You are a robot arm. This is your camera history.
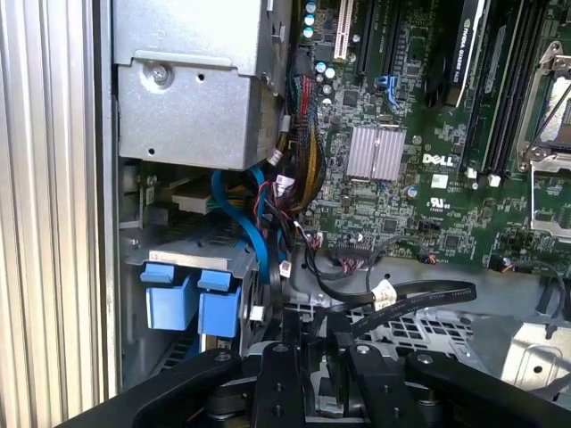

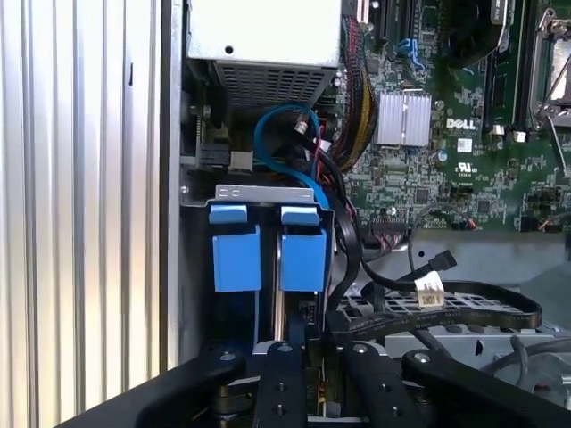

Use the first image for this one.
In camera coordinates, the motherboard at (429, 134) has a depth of 29.6 cm.
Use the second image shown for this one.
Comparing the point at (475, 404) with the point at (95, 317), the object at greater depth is the point at (95, 317).
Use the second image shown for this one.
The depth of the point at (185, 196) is 16.5 cm.
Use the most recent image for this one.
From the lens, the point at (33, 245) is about 29.9 cm away.
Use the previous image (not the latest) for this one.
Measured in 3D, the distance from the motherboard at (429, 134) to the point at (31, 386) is 51.6 cm.
